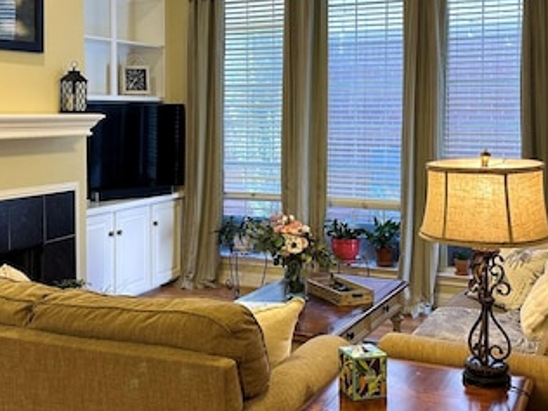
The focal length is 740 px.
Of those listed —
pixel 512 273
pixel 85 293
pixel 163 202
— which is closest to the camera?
pixel 85 293

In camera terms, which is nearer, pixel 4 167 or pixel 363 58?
pixel 4 167

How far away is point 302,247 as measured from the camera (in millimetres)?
3857

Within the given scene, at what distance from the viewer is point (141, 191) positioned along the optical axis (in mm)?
5782

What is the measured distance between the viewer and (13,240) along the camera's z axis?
4.22 metres

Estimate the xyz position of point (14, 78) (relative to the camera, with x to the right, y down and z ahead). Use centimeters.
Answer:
(-151, -74, 419)

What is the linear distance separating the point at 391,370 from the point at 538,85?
310 centimetres

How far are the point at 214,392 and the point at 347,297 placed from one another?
75.3 inches

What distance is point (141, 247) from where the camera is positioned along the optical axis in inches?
227

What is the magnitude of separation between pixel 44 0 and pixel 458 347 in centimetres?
314

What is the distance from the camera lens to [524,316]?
2.81m

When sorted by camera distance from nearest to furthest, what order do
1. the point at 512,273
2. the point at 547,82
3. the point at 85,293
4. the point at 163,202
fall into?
the point at 85,293
the point at 512,273
the point at 547,82
the point at 163,202

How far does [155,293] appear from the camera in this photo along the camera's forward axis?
592 cm

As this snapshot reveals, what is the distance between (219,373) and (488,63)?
3.91m

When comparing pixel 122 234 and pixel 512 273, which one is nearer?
pixel 512 273

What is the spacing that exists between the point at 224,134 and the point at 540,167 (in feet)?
13.1

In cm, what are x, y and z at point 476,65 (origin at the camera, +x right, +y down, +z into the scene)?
(144, -100, 525)

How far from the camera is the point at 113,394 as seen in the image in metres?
2.11

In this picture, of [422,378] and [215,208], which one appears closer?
[422,378]

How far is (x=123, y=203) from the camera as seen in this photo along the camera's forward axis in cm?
551

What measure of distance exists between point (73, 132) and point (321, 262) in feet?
5.71

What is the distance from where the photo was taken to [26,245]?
432 centimetres

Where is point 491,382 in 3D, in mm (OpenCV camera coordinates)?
(659, 531, 2351)
